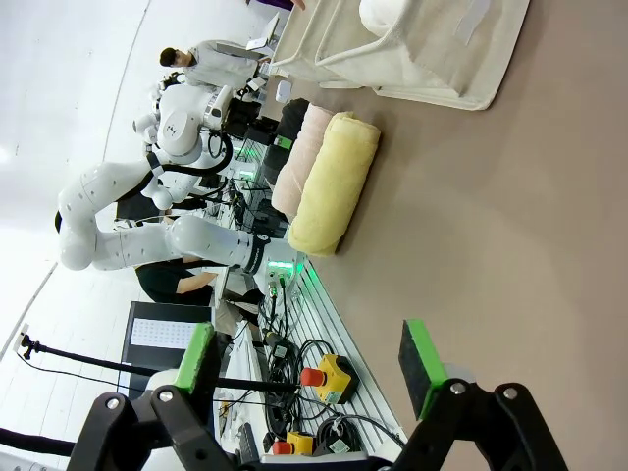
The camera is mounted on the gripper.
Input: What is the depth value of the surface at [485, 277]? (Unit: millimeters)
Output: approximately 288 millimeters
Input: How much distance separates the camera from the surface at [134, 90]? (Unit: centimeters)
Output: approximately 398.8 centimeters
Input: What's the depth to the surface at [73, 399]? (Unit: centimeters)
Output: approximately 209.1 centimeters
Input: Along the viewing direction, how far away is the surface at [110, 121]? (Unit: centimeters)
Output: approximately 399.0 centimeters
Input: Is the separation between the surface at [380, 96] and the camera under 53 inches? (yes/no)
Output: yes
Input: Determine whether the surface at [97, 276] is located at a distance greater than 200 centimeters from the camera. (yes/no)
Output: yes
